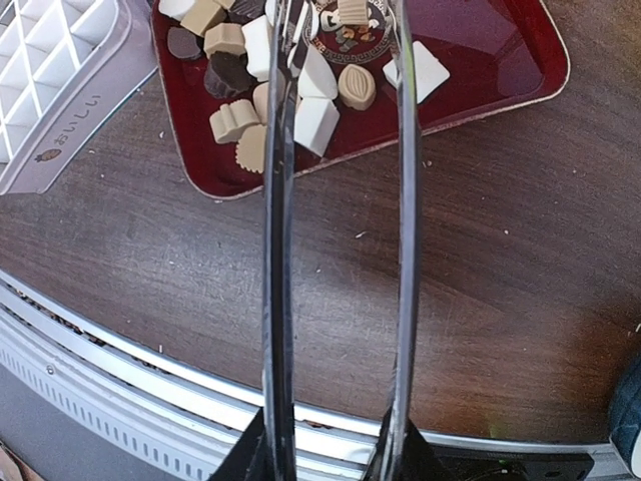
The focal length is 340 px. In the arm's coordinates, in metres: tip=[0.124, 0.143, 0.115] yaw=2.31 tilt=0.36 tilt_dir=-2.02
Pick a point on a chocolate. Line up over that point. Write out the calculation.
Chocolate: at (227, 79)
Where the gripper would land: (355, 313)
Offset right in the picture ≈ -0.066 m
Offset up in the picture ≈ 0.136 m
Picture right, in the arm's axes = (cos(yaw), sin(yaw)) = (cos(2.31), sin(2.31)) = (-0.674, 0.739)
Picture up, in the arm's axes = (-sin(yaw), cos(yaw)) = (-0.739, -0.674)
Move = offset right · picture right + offset up · picture up = -0.066 · (-0.674, 0.739) + 0.136 · (-0.739, -0.674) = (-0.056, -0.140) m
New position = tip + move = (0.124, 0.143) + (-0.056, -0.140) = (0.068, 0.003) m
Length of the move = √((-0.056)² + (-0.140)²) = 0.151 m
Already lined up (within 0.02 m)? 0.151 ≥ 0.02, so no
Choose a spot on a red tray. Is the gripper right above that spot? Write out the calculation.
Red tray: at (502, 50)
Where the gripper would land: (355, 313)
Offset right in the picture ≈ 0.096 m
Offset up in the picture ≈ 0.160 m
Picture right, in the arm's axes = (cos(yaw), sin(yaw)) = (cos(2.31), sin(2.31)) = (-0.674, 0.739)
Picture up, in the arm's axes = (-sin(yaw), cos(yaw)) = (-0.739, -0.674)
Move = offset right · picture right + offset up · picture up = 0.096 · (-0.674, 0.739) + 0.160 · (-0.739, -0.674) = (-0.183, -0.037) m
New position = tip + move = (0.124, 0.143) + (-0.183, -0.037) = (-0.059, 0.106) m
Length of the move = √((-0.183)² + (-0.037)²) = 0.187 m
Lined up (within 0.02 m)? 0.187 ≥ 0.02, so no
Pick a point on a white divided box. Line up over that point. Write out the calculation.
White divided box: at (74, 55)
Where the gripper would land: (355, 313)
Offset right in the picture ≈ -0.166 m
Offset up in the picture ≈ 0.166 m
Picture right, in the arm's axes = (cos(yaw), sin(yaw)) = (cos(2.31), sin(2.31)) = (-0.674, 0.739)
Picture up, in the arm's axes = (-sin(yaw), cos(yaw)) = (-0.739, -0.674)
Move = offset right · picture right + offset up · picture up = -0.166 · (-0.674, 0.739) + 0.166 · (-0.739, -0.674) = (-0.011, -0.235) m
New position = tip + move = (0.124, 0.143) + (-0.011, -0.235) = (0.113, -0.092) m
Length of the move = √((-0.011)² + (-0.235)²) = 0.235 m
Already lined up (within 0.02 m)? 0.235 ≥ 0.02, so no
